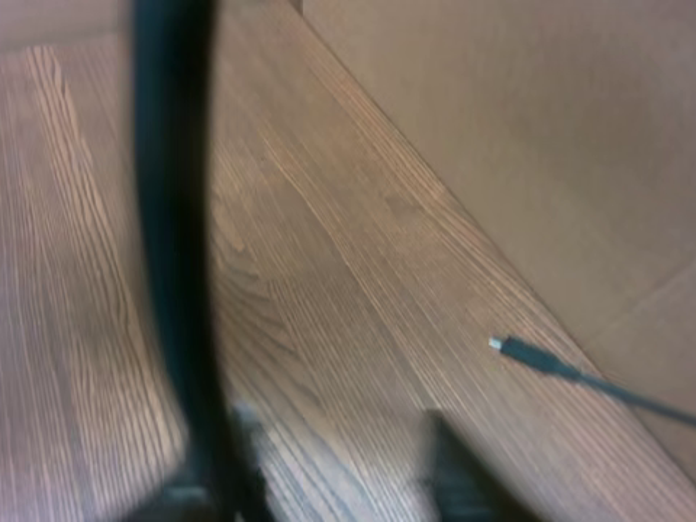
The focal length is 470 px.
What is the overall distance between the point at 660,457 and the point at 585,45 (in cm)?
36.0

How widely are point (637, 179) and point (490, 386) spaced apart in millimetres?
218

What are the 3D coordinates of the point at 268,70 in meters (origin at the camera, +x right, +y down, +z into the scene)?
(-0.117, -0.283, 0.694)

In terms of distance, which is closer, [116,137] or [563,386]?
[563,386]

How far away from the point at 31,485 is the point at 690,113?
21.79 inches

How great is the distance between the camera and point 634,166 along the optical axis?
0.358m

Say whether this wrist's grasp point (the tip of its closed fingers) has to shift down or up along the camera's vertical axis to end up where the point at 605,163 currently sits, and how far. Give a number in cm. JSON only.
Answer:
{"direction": "up", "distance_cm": 11.4}

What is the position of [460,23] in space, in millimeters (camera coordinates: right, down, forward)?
(114, -240, 472)

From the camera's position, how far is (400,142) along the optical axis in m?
0.625

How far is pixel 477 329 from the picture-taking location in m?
0.476

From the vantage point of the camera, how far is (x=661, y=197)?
34.8 centimetres

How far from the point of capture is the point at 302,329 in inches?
18.12

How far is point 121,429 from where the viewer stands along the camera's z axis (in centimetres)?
39.4

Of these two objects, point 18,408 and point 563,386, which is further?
point 563,386

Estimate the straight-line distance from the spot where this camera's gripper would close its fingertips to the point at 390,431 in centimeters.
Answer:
34.0

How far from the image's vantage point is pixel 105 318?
450 mm

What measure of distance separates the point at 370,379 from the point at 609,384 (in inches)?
9.16

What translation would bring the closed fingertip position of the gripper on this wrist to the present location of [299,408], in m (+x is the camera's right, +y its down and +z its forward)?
(-0.042, 0.096, 0.323)

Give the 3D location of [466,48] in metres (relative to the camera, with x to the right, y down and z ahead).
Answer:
(0.120, -0.216, 0.476)

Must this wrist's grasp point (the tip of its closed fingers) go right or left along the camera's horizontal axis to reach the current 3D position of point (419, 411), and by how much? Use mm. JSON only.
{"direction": "right", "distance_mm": 66}

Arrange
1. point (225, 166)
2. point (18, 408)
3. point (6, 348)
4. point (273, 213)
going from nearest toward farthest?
point (18, 408), point (6, 348), point (273, 213), point (225, 166)

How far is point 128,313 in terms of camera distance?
1.493 feet

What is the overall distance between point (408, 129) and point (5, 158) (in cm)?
49.7

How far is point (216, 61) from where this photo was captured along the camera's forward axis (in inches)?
27.37

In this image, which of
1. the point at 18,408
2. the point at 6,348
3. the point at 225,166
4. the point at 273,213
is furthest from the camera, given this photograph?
the point at 225,166

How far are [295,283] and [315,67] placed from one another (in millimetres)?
381

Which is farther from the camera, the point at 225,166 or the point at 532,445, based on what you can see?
the point at 225,166
